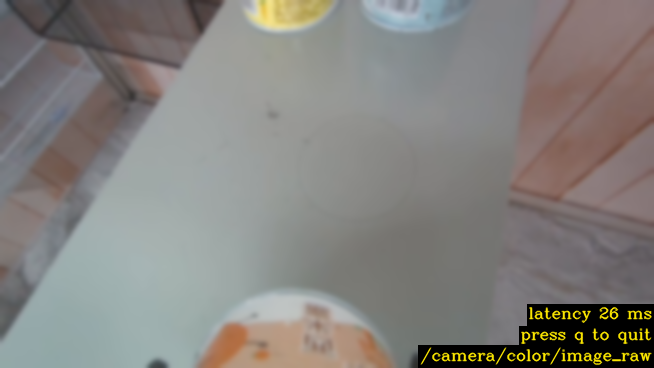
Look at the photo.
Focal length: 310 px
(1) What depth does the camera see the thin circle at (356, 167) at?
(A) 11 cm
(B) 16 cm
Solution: (B)
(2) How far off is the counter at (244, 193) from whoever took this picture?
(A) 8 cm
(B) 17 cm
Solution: (B)
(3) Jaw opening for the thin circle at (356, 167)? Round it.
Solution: 6 cm
